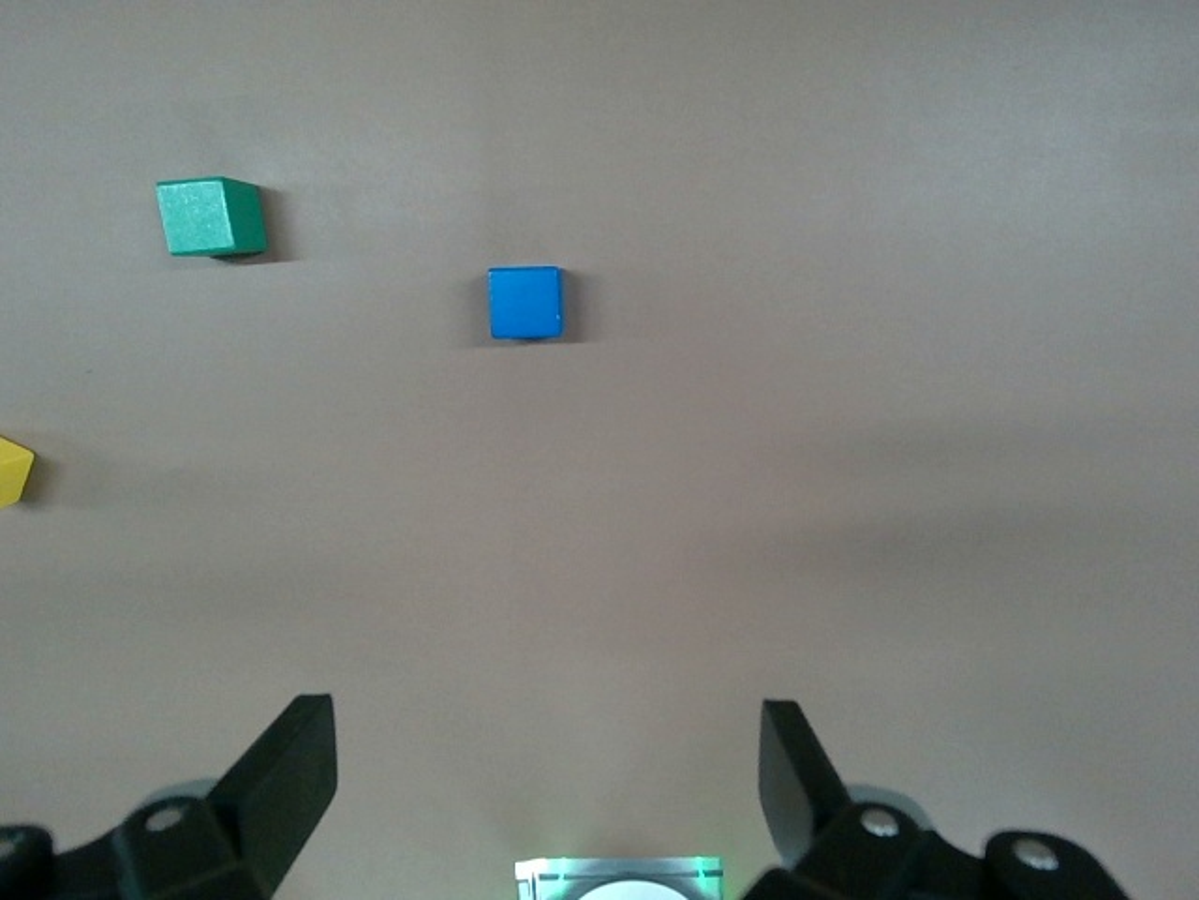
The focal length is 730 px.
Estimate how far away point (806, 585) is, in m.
0.602
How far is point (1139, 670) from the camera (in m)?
0.613
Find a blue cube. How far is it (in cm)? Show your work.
Location: (527, 291)
Edge pixels: (489, 302), (562, 302)
Size in pixels = 562 - 489 = 73 px
Real size ~ 5.1 cm
Distance = focal length * real size / size in pixels = 730 * 5.1 / 73 = 51.0 cm
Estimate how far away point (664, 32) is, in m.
0.510
